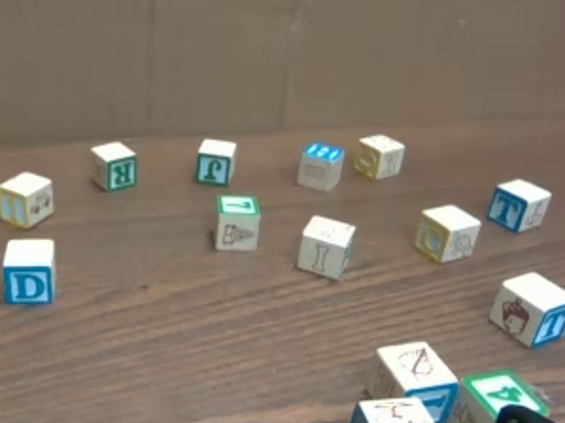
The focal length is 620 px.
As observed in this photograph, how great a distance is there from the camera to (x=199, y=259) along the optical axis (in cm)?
43.9

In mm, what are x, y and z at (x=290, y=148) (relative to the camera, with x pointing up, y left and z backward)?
(64, -5, -641)

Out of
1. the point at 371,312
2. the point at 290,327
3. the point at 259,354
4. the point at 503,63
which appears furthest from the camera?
the point at 503,63

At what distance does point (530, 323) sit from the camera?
40.3 centimetres

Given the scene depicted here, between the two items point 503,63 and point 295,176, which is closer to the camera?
point 295,176

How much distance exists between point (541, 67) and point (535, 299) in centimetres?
44.5

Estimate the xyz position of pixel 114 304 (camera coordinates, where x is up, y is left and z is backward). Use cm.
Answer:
(-6.0, 10.7, -37.9)

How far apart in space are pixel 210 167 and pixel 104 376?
25.0 cm

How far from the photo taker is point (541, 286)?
0.417 meters

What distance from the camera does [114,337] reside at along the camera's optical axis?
0.354 meters

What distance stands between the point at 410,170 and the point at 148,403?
0.392 m

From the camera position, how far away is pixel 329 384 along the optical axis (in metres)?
0.350

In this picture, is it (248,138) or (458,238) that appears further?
(248,138)

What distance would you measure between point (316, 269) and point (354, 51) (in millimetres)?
311

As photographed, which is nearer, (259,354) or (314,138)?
(259,354)

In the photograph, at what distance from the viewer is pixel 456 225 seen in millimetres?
472

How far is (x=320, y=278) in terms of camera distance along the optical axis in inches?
17.32

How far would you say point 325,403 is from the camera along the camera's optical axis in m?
0.337

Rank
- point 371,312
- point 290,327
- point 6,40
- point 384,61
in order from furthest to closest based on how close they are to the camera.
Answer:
point 384,61
point 6,40
point 371,312
point 290,327

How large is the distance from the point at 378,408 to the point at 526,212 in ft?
0.935

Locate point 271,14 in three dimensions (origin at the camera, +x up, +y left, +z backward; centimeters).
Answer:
(19.3, 1.4, -61.6)

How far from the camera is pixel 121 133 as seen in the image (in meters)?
0.613

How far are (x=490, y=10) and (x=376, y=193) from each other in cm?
27.5
